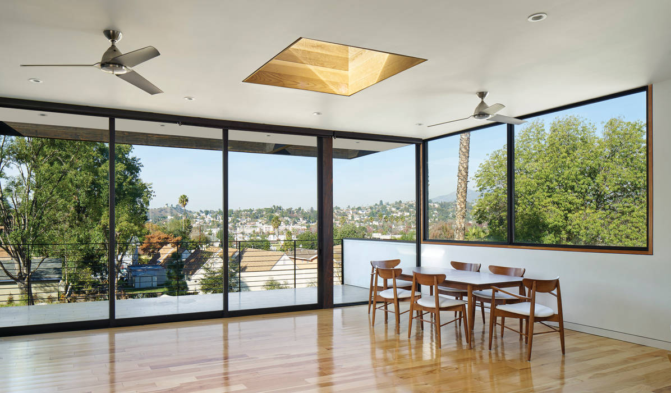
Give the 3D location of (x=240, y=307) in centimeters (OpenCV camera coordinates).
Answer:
(-139, 163, 645)

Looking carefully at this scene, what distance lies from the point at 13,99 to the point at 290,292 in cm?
438

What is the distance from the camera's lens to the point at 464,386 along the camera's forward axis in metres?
3.61

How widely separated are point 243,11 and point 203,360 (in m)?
3.20

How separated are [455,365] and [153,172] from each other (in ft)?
14.8

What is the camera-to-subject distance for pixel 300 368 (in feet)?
13.4

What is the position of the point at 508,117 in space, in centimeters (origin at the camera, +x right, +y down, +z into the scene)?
(205, -93, 523)

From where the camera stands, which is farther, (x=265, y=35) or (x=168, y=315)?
(x=168, y=315)

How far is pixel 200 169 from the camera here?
20.9ft

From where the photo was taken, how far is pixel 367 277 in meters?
7.50

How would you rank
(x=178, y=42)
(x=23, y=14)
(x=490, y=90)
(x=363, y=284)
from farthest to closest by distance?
(x=363, y=284)
(x=490, y=90)
(x=178, y=42)
(x=23, y=14)

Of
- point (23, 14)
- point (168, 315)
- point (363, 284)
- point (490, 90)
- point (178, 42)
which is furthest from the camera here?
point (363, 284)

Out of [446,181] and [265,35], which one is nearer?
[265,35]

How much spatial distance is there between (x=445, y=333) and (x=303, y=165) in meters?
3.32

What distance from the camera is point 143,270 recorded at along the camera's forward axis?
19.3 feet

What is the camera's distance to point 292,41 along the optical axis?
142 inches

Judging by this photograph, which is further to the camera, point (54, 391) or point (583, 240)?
point (583, 240)

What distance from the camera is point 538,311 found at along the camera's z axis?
447 centimetres

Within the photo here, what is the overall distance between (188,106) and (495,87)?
12.1ft

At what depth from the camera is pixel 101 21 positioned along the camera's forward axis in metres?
3.15

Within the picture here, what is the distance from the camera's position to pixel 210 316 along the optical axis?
6.25 m

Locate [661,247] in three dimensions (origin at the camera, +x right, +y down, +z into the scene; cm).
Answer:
(344, 54, 467)

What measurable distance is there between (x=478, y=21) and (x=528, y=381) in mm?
2939
